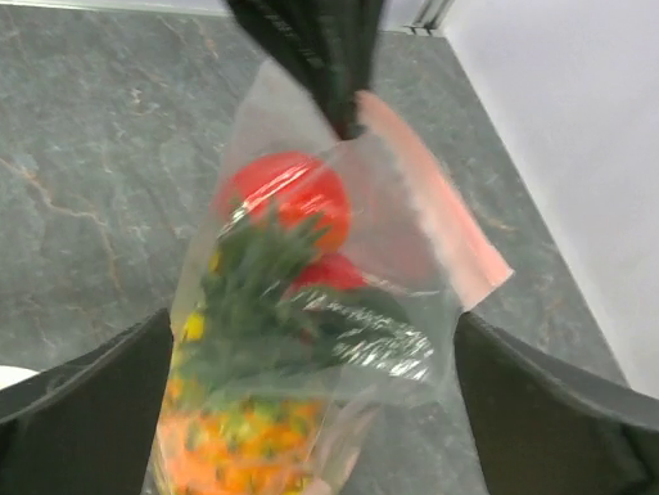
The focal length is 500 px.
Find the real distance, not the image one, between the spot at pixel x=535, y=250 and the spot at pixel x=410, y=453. 31.4 cm
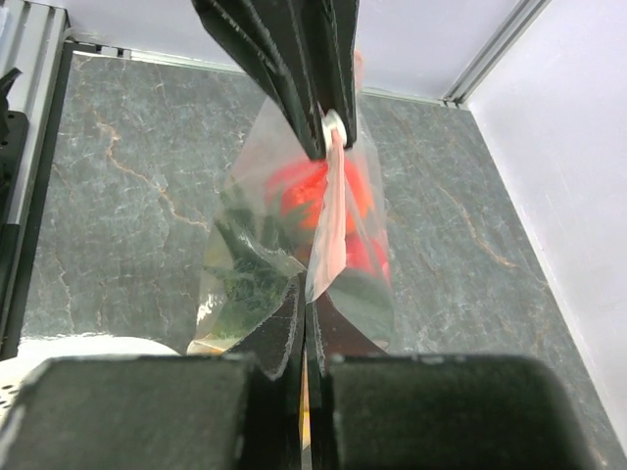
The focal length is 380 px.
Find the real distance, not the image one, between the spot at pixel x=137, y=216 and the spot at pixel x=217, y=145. 15.3 cm
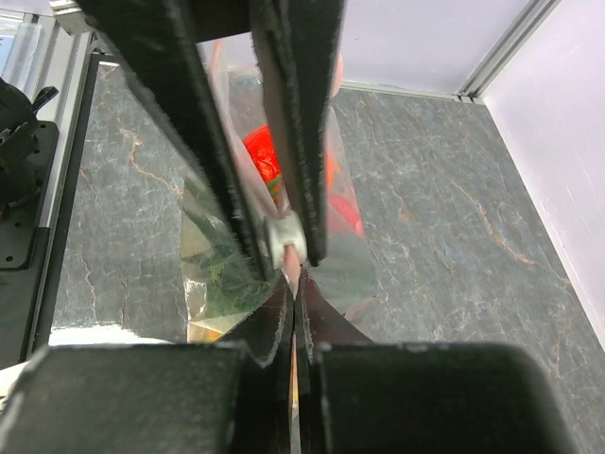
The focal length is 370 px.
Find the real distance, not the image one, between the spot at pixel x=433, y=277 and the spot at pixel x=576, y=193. 29.3 cm
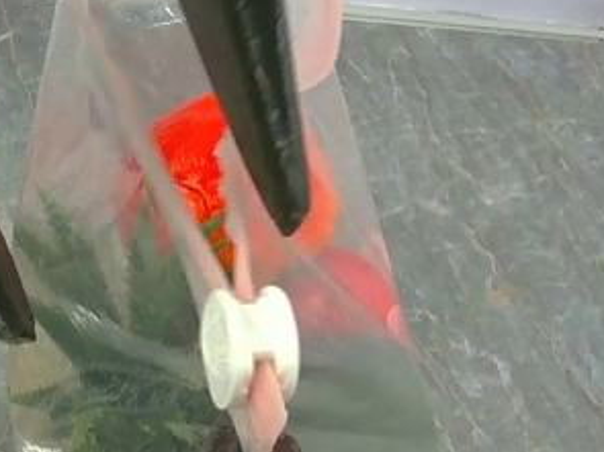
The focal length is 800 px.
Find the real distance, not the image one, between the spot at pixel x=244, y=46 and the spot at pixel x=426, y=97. 55.7 cm
